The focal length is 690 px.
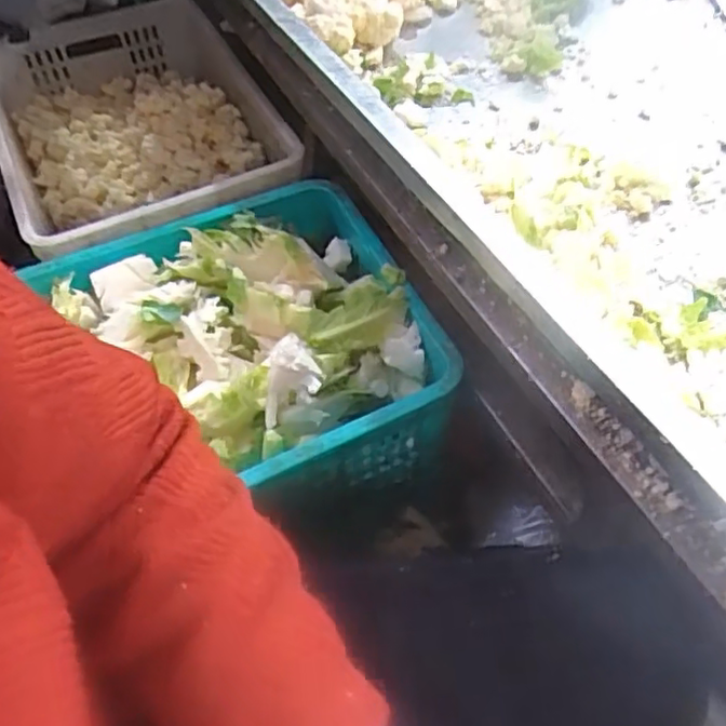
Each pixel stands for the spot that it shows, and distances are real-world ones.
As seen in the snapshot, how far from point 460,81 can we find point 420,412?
0.402 m

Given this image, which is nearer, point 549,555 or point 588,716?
point 588,716

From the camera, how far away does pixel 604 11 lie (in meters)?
0.873

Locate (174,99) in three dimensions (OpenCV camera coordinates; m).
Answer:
(-0.294, -0.413, 1.073)

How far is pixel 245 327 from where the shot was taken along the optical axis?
733 millimetres

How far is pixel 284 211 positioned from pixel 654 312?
1.532 ft

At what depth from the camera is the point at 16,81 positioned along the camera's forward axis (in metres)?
1.157

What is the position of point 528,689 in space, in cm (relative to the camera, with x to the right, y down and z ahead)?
(9.2, 17.7, 39.1)

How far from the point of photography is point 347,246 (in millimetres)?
840

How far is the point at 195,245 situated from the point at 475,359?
34.5cm

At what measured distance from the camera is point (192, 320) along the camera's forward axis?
71.3 centimetres

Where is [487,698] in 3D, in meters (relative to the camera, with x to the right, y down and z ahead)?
(0.069, 0.180, 0.389)

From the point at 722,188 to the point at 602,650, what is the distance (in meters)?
0.495

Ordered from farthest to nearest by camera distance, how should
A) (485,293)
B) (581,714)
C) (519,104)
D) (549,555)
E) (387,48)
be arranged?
(387,48)
(519,104)
(485,293)
(549,555)
(581,714)

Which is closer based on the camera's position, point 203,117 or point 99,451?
point 99,451

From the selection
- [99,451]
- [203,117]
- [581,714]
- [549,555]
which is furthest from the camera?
[203,117]

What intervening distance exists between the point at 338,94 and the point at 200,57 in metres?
0.572

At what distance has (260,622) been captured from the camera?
307 mm

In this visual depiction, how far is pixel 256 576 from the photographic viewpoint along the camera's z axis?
0.319 metres

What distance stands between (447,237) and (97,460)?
40.3 centimetres

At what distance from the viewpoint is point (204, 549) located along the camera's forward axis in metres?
0.318

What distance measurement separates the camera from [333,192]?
0.832 metres

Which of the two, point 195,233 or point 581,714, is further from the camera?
point 195,233
